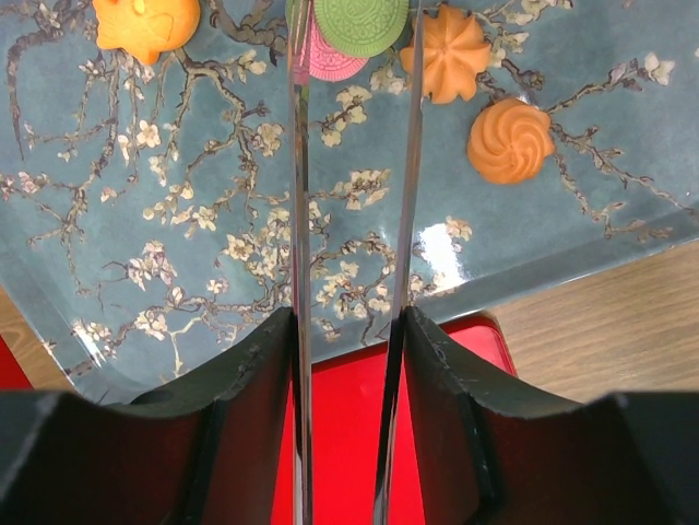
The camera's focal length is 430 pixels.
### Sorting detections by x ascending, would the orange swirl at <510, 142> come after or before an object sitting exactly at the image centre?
after

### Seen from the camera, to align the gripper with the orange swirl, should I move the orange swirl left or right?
left

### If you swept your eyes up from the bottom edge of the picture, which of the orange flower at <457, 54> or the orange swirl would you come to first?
the orange swirl

